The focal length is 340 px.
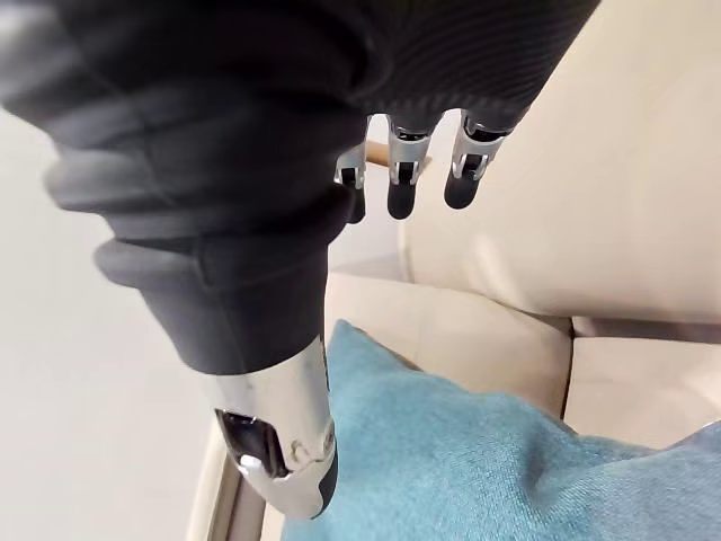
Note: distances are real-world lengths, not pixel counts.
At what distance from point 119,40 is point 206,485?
0.539 meters

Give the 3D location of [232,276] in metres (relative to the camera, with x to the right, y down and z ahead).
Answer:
(-0.019, -0.001, 0.054)

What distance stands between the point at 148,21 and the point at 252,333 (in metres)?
0.044

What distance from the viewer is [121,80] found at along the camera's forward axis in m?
0.037

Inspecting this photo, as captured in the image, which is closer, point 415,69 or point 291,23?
point 291,23

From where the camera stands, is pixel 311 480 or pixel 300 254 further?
pixel 311 480

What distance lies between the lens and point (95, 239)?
0.535 metres

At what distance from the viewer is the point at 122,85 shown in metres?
0.037

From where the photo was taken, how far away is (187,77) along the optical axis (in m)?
0.038

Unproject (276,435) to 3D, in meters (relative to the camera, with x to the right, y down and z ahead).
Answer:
(-0.016, 0.032, 0.070)

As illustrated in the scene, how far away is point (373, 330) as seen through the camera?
1.504 ft

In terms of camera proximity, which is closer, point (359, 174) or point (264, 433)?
point (264, 433)

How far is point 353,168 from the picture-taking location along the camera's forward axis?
0.160m

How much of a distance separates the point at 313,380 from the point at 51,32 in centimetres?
6.4

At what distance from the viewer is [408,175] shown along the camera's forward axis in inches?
6.65

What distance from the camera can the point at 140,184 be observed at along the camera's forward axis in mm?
45

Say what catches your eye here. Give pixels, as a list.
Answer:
- blue cushion [473, 452]
